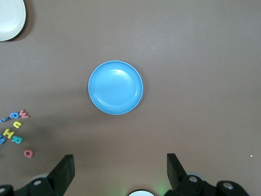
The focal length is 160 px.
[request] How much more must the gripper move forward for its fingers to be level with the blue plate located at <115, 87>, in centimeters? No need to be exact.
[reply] 43 centimeters
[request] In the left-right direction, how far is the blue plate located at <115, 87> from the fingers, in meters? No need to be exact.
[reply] left: 0.05 meters
